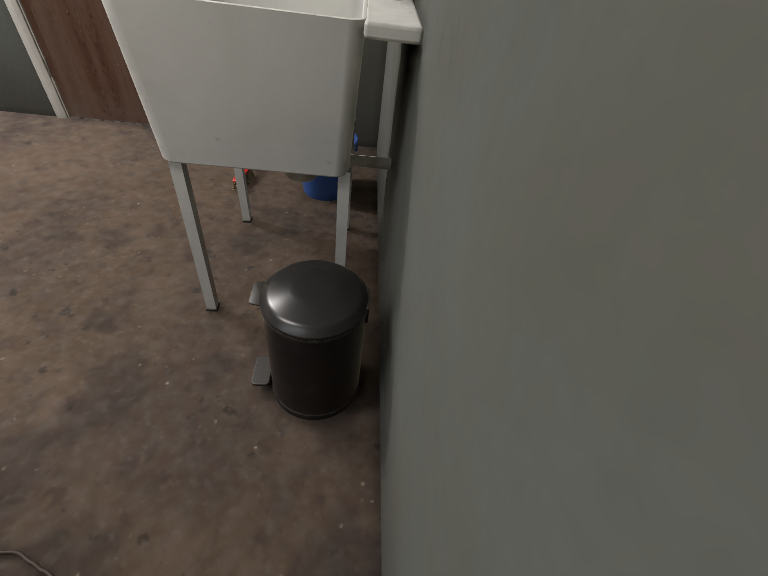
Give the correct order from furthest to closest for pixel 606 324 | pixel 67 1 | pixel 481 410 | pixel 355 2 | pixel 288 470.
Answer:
pixel 67 1 > pixel 355 2 > pixel 288 470 > pixel 481 410 > pixel 606 324

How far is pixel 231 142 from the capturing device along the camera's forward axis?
0.92 meters

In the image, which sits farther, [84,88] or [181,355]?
[84,88]

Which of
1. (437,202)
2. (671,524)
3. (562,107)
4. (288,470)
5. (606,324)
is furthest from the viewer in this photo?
(288,470)

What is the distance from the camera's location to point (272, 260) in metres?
1.52

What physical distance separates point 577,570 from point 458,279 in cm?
26.5

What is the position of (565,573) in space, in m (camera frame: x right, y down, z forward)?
(0.086, 0.135, 0.189)

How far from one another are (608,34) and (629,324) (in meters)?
0.13

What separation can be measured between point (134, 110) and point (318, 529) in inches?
89.39

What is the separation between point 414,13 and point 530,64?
72.1 cm

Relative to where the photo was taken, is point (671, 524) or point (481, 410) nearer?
point (671, 524)

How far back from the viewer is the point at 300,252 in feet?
5.14

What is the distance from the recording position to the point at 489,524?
28.4cm

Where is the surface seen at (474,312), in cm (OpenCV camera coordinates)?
(7.9, 2.1, 34.9)

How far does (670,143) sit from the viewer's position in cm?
14.3

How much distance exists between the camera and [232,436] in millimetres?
1024

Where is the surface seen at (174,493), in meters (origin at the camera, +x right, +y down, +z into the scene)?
(-0.481, 0.472, 0.916)

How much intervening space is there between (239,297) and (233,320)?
0.10 m

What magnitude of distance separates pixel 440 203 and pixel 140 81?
2.356ft

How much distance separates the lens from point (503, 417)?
272 mm

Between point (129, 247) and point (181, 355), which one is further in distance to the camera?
point (129, 247)

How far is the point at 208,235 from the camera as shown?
1.58 meters

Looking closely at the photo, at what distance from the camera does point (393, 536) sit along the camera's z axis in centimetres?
72.2
